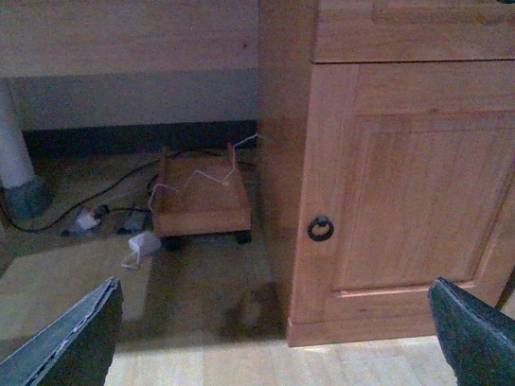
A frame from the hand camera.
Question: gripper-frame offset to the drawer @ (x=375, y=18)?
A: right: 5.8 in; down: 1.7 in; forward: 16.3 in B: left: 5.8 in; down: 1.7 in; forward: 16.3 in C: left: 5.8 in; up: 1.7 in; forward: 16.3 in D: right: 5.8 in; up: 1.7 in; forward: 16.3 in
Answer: D

